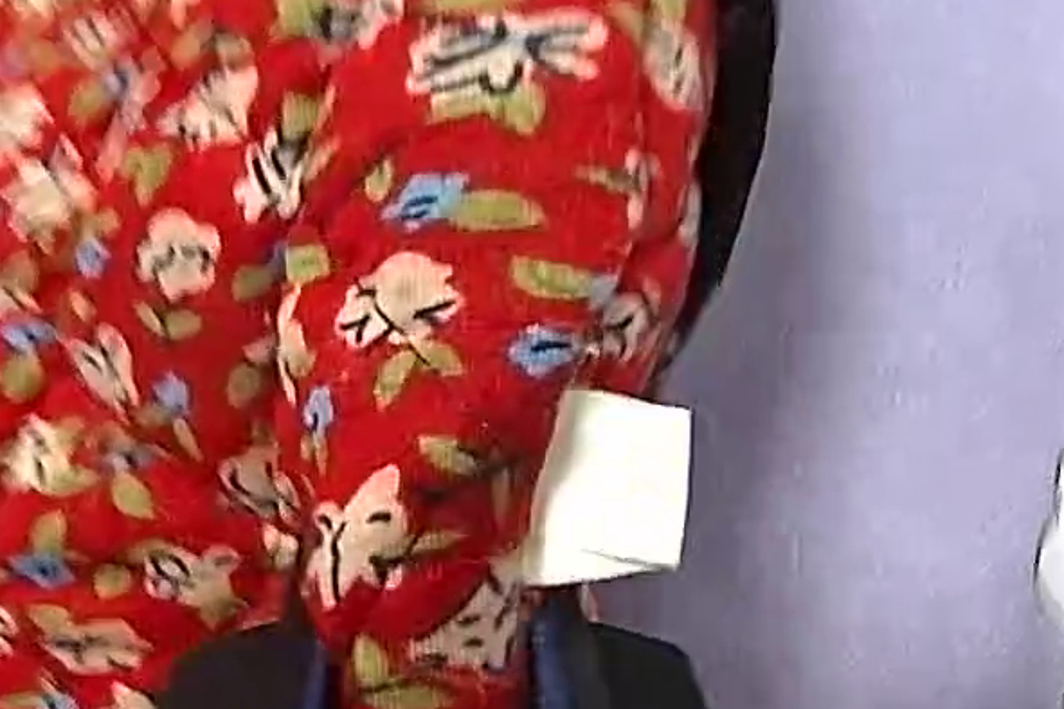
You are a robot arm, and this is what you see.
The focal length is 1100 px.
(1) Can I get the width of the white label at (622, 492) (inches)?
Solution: 0.6 inches
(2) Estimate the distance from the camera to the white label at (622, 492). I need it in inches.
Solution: 4.1 inches
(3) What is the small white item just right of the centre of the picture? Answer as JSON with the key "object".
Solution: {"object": "fabric tag"}
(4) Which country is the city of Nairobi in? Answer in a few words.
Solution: Kenya
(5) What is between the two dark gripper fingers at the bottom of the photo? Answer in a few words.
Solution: Red floral fabric
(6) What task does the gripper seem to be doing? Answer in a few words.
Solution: Grasping a piece of cloth
